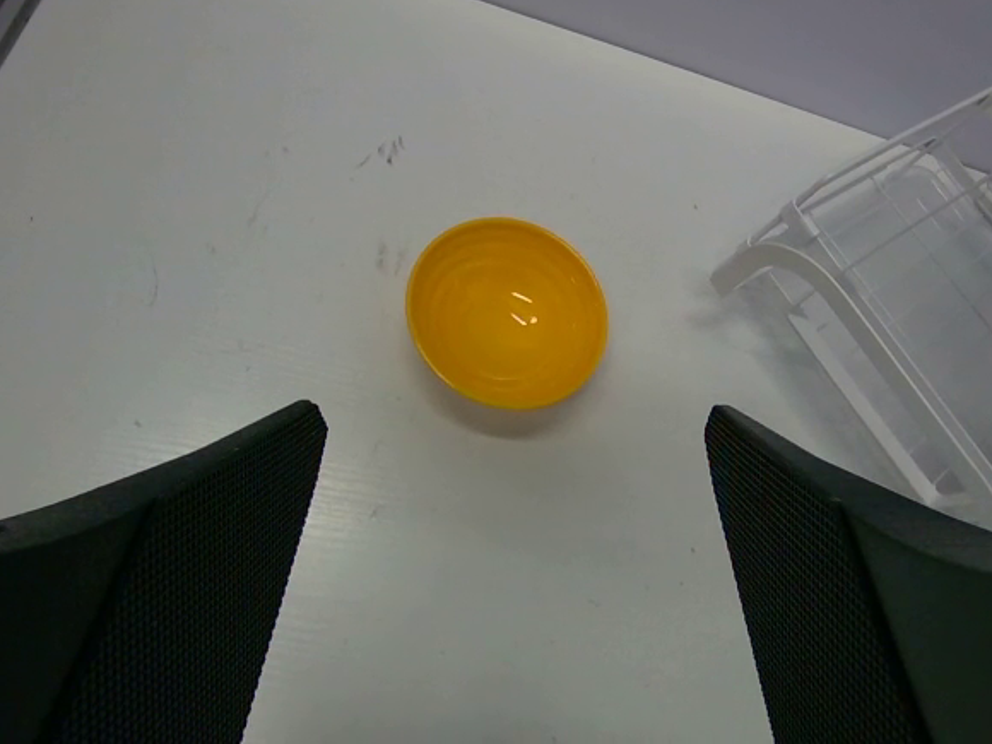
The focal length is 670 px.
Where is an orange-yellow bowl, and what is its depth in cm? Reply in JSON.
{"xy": [508, 320], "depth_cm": 43.5}
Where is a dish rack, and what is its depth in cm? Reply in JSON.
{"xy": [929, 274], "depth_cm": 58.5}
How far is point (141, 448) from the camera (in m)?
0.369
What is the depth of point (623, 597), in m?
0.414
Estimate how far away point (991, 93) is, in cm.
54.7
